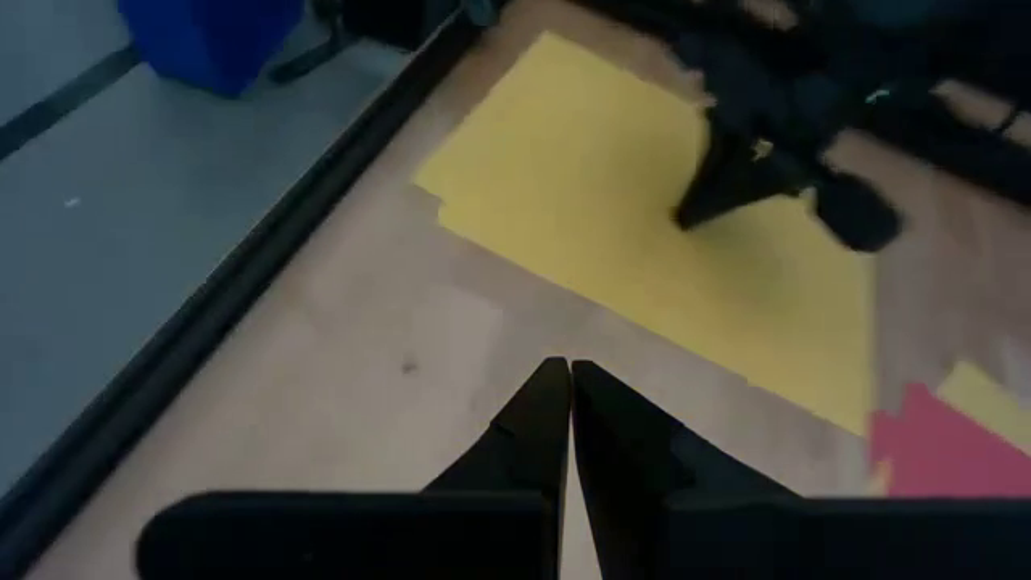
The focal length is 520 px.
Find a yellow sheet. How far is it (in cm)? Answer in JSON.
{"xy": [559, 171], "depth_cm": 38.8}
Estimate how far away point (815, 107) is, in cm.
28.0
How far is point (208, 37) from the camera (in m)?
1.15
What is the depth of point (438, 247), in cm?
33.0
